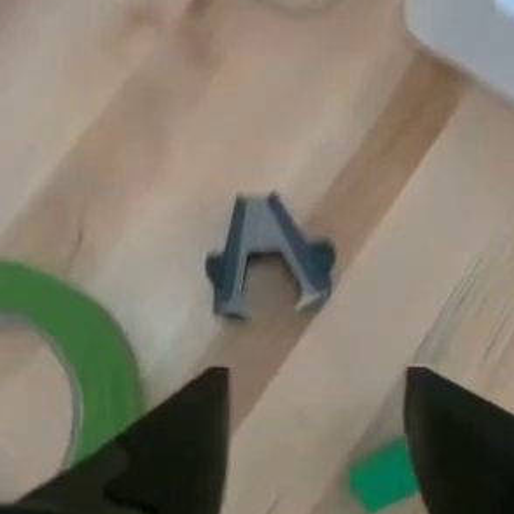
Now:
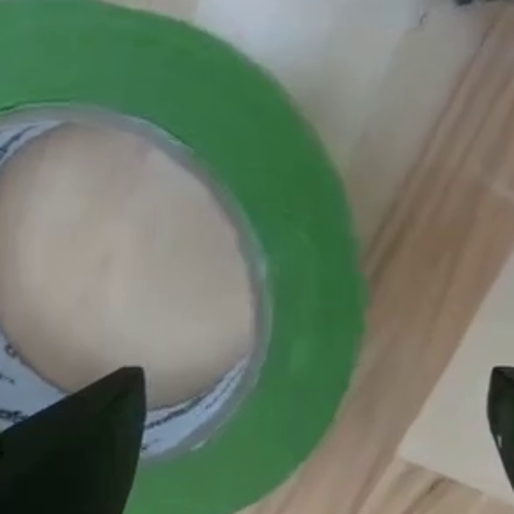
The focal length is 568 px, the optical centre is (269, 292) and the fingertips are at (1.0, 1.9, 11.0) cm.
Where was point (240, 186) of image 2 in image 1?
[81, 371]
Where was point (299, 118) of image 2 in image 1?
[128, 345]
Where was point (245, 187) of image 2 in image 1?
[84, 372]
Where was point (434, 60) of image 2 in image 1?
[197, 336]
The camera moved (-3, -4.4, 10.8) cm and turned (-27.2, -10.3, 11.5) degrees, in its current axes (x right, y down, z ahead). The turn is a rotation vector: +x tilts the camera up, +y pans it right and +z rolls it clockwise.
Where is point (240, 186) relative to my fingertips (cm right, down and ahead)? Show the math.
Match in image 1: (81, 371)
Lens distortion: small
With the camera's turn undone = (81, 371) rotated by (27.2, 10.3, -11.5) degrees = (177, 123)
Disparity in x = 177 - 240 = -63 px
Pixels from centre = 177 - 269 = -92 px
Depth = (focal length · move right - pixels from centre · move ahead) / disparity = (568 · (-3) - (-92) · 10.8) / (-63) = (-1704 - (-993.6)) / (-63) = -710.4 / (-63) = 11.3 cm
Right of the camera = (x - centre x) · depth / focal length = (240 - 269) · 11.3 / 568 = -0.6 cm
Down from the camera = (y - centre y) · depth / focal length = (186 - 292) · 11.3 / 568 = -2.1 cm
From the fingertips = (right, down, depth) - fingertips = (-0.6, -2.1, 11.3) - (1.0, 1.9, 11.0) = (-1.6, -4.0, 0.3) cm
If I closed now, would that point be between the fingertips? no
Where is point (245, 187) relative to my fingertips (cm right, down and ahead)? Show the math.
Match in image 1: (84, 372)
Lens distortion: small
With the camera's turn undone = (84, 372) rotated by (27.2, 10.3, -11.5) degrees = (180, 124)
Disparity in x = 180 - 245 = -65 px
Pixels from centre = 180 - 269 = -89 px
Depth = (focal length · move right - pixels from centre · move ahead) / disparity = (568 · (-3) - (-89) · 10.8) / (-65) = (-1704 - (-961.2)) / (-65) = -742.8 / (-65) = 11.4 cm
Right of the camera = (x - centre x) · depth / focal length = (245 - 269) · 11.4 / 568 = -0.5 cm
Down from the camera = (y - centre y) · depth / focal length = (187 - 292) · 11.4 / 568 = -2.1 cm
From the fingertips = (right, down, depth) - fingertips = (-0.5, -2.1, 11.4) - (1.0, 1.9, 11.0) = (-1.5, -4.0, 0.4) cm
If I closed now, would that point be between the fingertips? no
